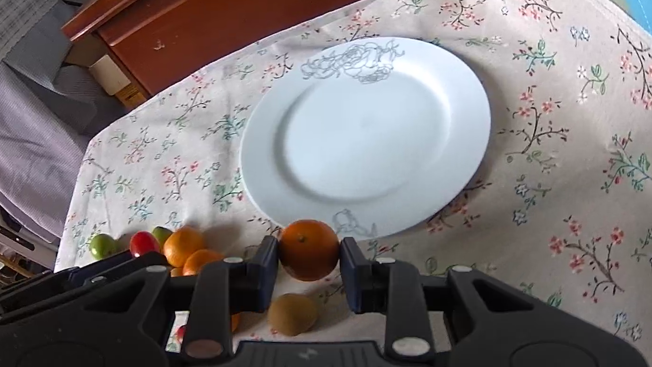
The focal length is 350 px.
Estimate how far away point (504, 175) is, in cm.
20.5
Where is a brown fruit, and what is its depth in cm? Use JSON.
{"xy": [291, 315], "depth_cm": 19.2}
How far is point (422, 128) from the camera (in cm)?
25.4
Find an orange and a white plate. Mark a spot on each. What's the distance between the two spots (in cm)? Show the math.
Orange: at (307, 242), depth ≈ 13.8 cm
White plate: at (373, 133), depth ≈ 27.0 cm
Gap in the image plane ≈ 7.5 cm
Depth gap = 27.0 - 13.8 = 13.2 cm
Total distance = √(gap in the image plane² + depth gap²) = √(7.5² + 13.2²) = 15.2 cm
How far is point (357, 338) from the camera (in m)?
0.19
